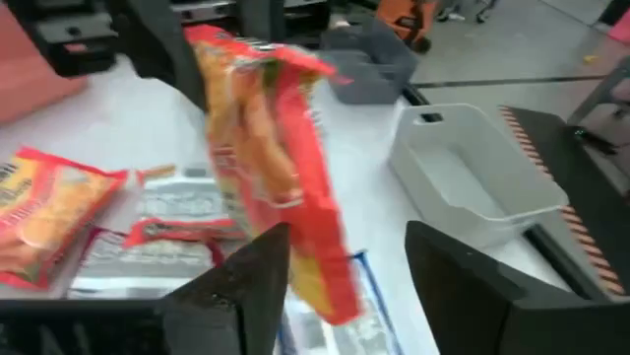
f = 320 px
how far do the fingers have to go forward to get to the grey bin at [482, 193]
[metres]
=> Approx. 0.326 m.
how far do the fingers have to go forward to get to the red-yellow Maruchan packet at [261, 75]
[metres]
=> Approx. 0.012 m.
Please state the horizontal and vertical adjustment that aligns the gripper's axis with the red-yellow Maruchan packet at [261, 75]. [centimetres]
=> It's 2.8 cm to the left and 5.1 cm up in the gripper's frame.
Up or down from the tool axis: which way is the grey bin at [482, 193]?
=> For pointing at the grey bin at [482, 193], the required vertical shift in the gripper's frame is down.
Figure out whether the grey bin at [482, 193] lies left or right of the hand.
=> The grey bin at [482, 193]? right.
